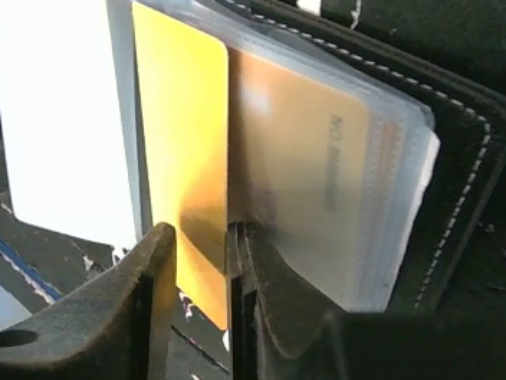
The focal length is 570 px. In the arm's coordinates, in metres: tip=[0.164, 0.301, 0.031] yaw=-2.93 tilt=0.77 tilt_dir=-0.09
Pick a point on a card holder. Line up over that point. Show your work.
Card holder: at (476, 120)
Where the gripper would land: (203, 230)
Offset right in the picture ≈ 0.053 m
Offset up in the picture ≈ 0.050 m
Picture right, in the arm's axes = (cos(yaw), sin(yaw)) = (cos(-2.93), sin(-2.93)) = (-0.978, -0.210)
Picture up, in the arm's axes = (-sin(yaw), cos(yaw)) = (0.210, -0.978)
Move = offset right * picture right + offset up * picture up = 0.053 * (-0.978, -0.210) + 0.050 * (0.210, -0.978) = (-0.041, -0.060) m
Target = tip + move = (0.164, 0.301) + (-0.041, -0.060) = (0.123, 0.241) m
Length of the move = sqrt((-0.041)^2 + (-0.060)^2) = 0.073 m
Lined up before the move (within 0.02 m)? 0.073 >= 0.02, so no
